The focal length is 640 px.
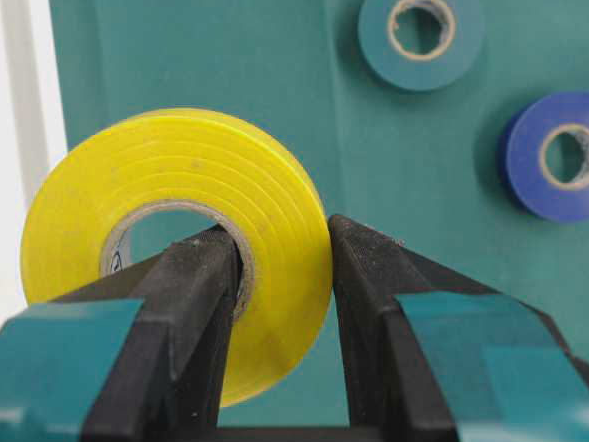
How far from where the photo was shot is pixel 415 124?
1.249 ft

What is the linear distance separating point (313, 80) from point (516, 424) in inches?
12.88

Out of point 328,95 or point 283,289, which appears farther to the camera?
point 328,95

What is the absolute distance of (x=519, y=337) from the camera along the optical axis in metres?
0.083

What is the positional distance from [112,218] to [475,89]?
0.952 ft

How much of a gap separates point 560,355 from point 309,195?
0.076 metres

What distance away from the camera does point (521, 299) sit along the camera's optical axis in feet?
1.283

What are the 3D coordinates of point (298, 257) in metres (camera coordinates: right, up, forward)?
(0.001, -0.009, 0.150)

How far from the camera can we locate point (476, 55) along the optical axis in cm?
36.0

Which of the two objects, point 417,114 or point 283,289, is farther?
point 417,114

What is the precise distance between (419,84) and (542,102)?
0.071 metres

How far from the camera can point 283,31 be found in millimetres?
375

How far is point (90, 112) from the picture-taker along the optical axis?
0.376m

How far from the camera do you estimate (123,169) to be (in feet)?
0.460

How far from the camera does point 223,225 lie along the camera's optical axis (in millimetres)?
146

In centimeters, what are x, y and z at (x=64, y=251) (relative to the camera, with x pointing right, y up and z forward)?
(-5.3, -0.7, 14.5)

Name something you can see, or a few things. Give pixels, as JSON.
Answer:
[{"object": "yellow tape", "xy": [172, 235]}]
